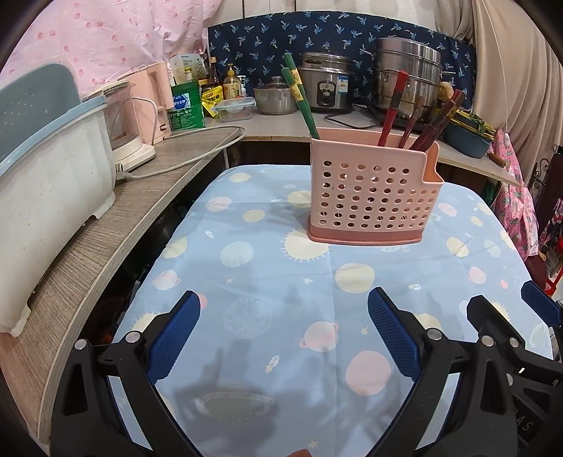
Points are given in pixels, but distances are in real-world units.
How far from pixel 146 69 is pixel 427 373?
0.73 metres

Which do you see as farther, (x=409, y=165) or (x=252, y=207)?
(x=252, y=207)

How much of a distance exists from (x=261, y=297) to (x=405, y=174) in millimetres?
225

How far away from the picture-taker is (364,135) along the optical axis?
258 mm

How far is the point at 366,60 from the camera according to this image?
2.561ft

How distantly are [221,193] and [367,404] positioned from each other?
0.41 meters

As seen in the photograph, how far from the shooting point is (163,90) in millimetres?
441

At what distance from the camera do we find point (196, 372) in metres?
0.17

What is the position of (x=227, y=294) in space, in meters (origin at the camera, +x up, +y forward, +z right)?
(-0.080, 0.246, -0.065)

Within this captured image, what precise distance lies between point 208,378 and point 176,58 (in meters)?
1.16

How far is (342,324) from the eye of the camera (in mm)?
211

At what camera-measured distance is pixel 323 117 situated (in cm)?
72.7

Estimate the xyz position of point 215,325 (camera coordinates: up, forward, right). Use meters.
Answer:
(-0.109, 0.216, -0.074)

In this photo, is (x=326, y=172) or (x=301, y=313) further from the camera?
(x=326, y=172)

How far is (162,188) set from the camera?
324 millimetres

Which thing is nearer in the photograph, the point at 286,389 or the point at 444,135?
the point at 286,389

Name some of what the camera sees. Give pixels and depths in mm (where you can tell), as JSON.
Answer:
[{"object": "wooden shelf", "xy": [105, 246], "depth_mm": 222}, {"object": "pink perforated utensil holder", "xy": [373, 197], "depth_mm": 249}, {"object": "rice cooker", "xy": [327, 84], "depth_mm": 688}, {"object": "white tub", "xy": [45, 183]}, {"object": "steel steamer", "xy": [408, 77]}, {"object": "blue planet-print tablecloth", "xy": [264, 281], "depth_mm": 260}]

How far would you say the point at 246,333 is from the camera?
209mm
